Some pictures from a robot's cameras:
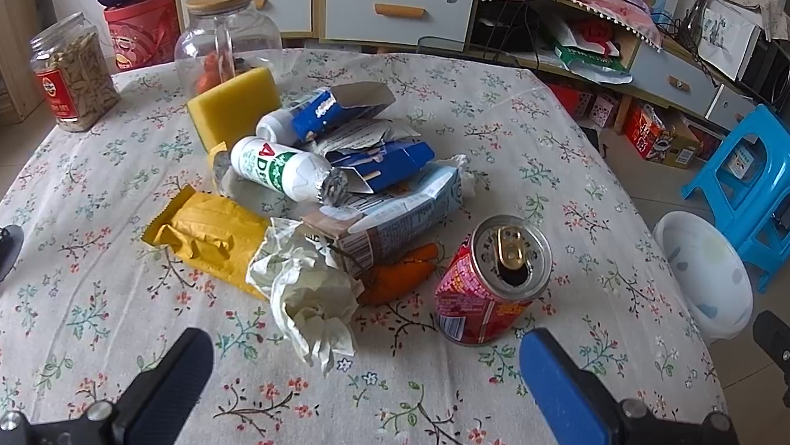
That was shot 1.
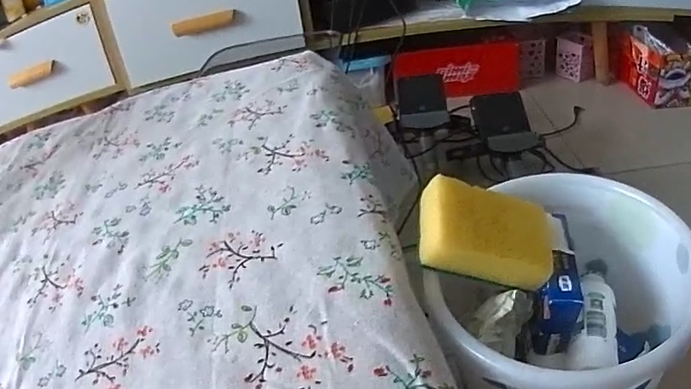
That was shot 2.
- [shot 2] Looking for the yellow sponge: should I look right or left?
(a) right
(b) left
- a
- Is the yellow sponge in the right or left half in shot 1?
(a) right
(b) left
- b
